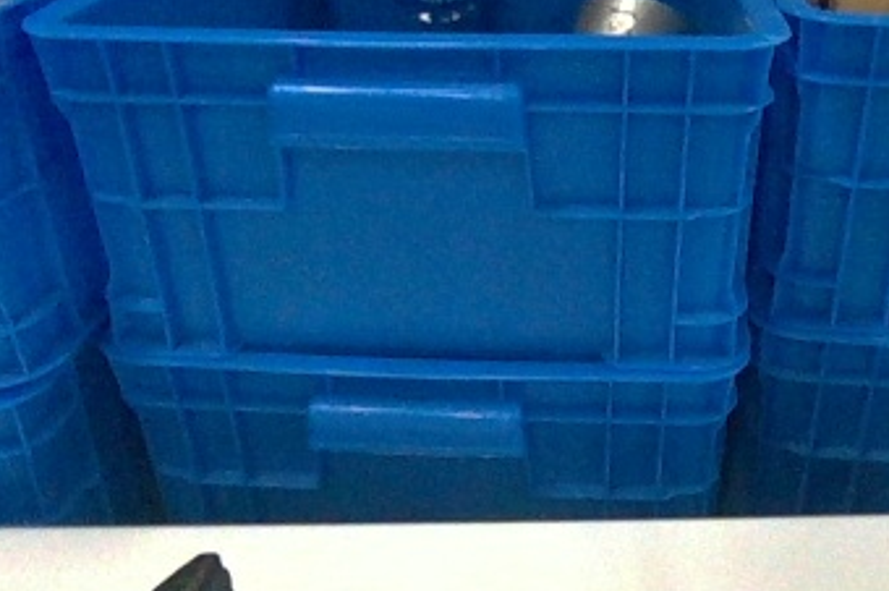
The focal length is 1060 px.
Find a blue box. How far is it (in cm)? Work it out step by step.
Position in the image: (325, 179)
Endpoints: (64, 110), (757, 127)
Span in pixels = √((757 - 64)² + (127 - 110)²) = 693 px
True span ≈ 29.1 cm
Depth = focal length × true span / span in pixels = 1060 × 29.1 / 693 = 44.5 cm
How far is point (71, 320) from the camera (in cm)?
50.3
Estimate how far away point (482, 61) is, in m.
0.422
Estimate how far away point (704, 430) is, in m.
0.524
